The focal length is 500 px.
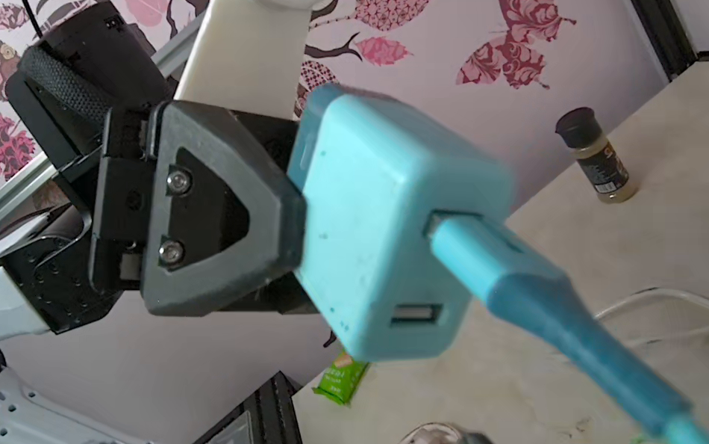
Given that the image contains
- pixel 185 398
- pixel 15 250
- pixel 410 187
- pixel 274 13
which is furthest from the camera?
pixel 185 398

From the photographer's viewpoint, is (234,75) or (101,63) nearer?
(234,75)

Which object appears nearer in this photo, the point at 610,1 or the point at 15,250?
the point at 15,250

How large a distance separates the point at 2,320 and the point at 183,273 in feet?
0.750

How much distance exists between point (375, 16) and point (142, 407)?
24.49 inches

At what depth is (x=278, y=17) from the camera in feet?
0.597

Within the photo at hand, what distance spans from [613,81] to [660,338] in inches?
18.24

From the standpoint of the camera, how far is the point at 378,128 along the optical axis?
9.4 cm

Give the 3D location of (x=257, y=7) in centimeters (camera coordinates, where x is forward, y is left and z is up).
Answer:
(17.7, 3.7, 7.4)

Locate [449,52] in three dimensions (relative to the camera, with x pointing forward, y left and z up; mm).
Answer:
(726, -130, 228)

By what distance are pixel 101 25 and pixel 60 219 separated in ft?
0.428

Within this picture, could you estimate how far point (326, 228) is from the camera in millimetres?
104

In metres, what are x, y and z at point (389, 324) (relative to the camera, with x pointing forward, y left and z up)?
(0.097, -0.006, -0.018)

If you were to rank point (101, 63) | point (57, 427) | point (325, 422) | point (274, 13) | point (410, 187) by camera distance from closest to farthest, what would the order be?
point (410, 187) → point (274, 13) → point (101, 63) → point (57, 427) → point (325, 422)

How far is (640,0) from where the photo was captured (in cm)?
75.6

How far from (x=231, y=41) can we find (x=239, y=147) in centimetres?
6.8

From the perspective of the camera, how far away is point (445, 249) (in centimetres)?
8.6

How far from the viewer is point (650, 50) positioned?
80.7 centimetres

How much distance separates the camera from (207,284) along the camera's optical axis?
138 mm

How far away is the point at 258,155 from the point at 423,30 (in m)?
0.638

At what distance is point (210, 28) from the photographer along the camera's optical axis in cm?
17.4

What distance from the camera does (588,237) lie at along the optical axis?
0.614 metres
